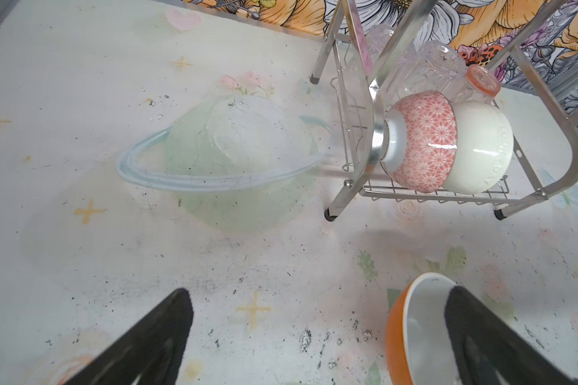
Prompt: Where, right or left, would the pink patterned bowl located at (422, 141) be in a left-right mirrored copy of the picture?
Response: left

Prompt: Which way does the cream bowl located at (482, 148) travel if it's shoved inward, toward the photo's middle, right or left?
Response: left

